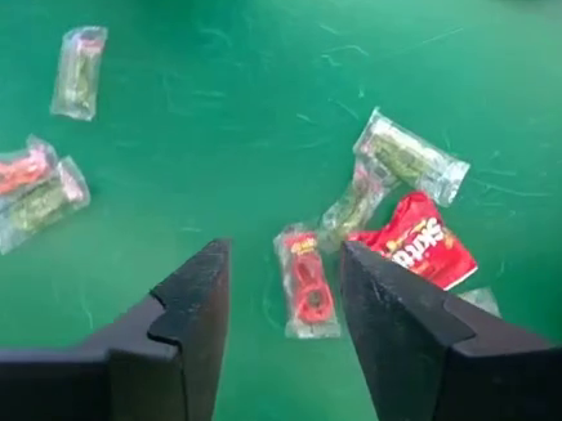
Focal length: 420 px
the red candy packet at (414, 241) horizontal side vs hand = right
camera-to-red candy packet at (414, 241) distance (cm) = 27.1
